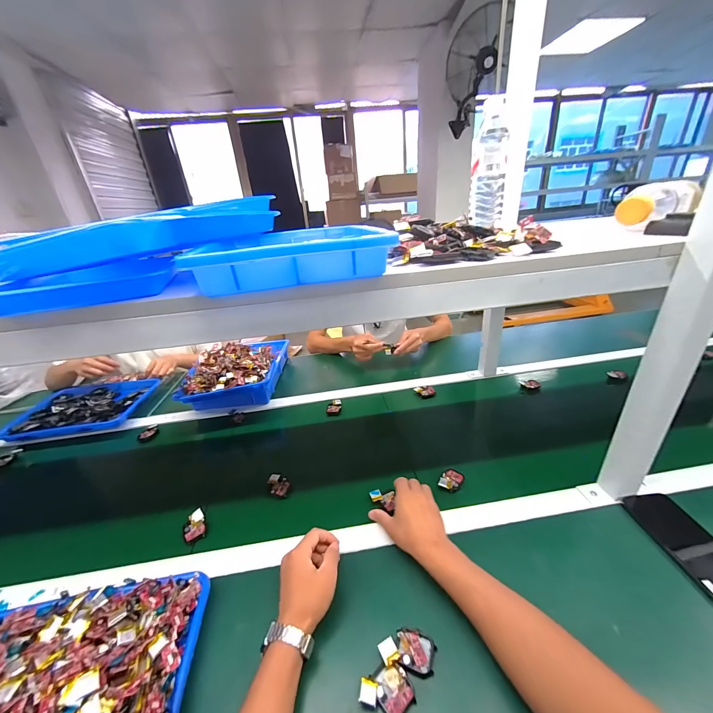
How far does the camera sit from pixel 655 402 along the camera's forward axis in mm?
433

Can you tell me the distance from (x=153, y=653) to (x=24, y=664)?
126 millimetres

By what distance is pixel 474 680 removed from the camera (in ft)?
1.093

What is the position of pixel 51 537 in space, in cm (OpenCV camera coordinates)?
(-68.0, 40.4, 67.3)

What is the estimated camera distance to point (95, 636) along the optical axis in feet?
1.172

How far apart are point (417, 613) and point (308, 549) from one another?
0.527 feet

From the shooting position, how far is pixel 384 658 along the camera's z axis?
0.350m

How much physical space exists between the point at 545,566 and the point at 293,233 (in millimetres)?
642

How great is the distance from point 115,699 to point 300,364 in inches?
33.25

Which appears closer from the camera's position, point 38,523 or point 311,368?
point 38,523

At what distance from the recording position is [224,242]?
507 mm

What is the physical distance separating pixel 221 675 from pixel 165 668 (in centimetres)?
6.9

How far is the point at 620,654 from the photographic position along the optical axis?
1.160 feet

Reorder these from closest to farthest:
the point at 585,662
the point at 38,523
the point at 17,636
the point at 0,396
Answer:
the point at 585,662, the point at 17,636, the point at 38,523, the point at 0,396

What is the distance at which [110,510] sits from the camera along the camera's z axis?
2.739 ft

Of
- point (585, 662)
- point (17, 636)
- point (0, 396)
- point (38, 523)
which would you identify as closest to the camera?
point (585, 662)

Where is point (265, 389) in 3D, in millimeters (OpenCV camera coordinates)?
(-245, 88, 814)

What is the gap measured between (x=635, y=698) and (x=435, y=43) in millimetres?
2824

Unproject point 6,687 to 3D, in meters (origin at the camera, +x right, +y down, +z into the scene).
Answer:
(-0.357, 0.337, 0.307)

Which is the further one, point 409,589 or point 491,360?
point 491,360

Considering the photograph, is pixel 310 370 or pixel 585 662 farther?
pixel 310 370

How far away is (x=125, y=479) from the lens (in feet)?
2.889

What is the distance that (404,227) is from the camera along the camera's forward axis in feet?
1.425
